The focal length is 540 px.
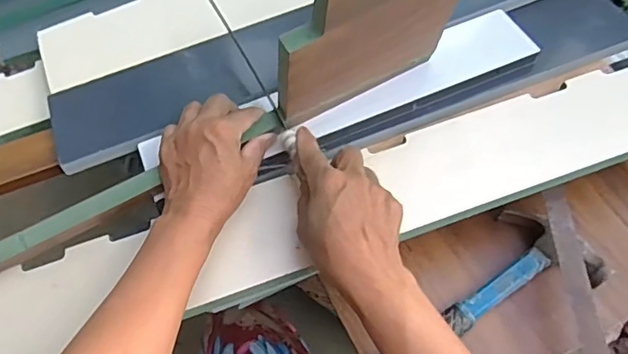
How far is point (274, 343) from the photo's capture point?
1.917 feet

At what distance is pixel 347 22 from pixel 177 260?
0.702ft

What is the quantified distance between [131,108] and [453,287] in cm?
36.4

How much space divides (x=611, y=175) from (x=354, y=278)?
1.163 feet

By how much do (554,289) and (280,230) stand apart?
26.7cm

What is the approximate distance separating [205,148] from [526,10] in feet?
1.270

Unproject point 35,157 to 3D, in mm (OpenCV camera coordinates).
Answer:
(-282, -20, 520)

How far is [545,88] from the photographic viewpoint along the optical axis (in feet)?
1.796

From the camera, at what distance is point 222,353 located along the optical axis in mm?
589

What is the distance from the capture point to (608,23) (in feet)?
1.922

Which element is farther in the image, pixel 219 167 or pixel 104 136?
pixel 104 136

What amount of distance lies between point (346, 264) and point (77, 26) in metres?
0.438

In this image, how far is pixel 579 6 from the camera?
0.592 meters

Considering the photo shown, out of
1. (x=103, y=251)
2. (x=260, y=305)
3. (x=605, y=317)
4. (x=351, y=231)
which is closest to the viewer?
(x=351, y=231)

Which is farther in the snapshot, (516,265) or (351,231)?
(516,265)

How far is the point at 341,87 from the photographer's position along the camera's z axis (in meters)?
0.486

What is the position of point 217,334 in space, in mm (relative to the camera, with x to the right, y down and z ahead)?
(-111, 177, 606)

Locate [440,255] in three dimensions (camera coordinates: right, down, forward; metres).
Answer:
(0.125, 0.078, 0.551)

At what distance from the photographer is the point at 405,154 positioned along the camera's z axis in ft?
1.680

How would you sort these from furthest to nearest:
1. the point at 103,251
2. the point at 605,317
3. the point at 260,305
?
the point at 260,305 > the point at 605,317 > the point at 103,251

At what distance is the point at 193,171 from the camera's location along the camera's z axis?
428 mm

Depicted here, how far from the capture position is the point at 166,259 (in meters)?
0.385
